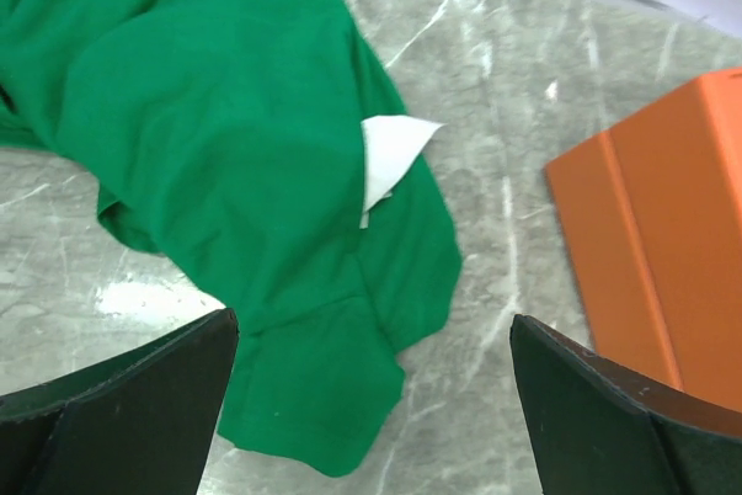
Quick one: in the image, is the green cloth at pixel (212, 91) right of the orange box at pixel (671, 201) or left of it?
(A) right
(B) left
(B) left
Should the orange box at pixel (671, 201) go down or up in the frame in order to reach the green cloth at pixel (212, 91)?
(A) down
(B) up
(B) up
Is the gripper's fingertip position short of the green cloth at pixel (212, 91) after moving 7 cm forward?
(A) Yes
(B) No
(A) Yes
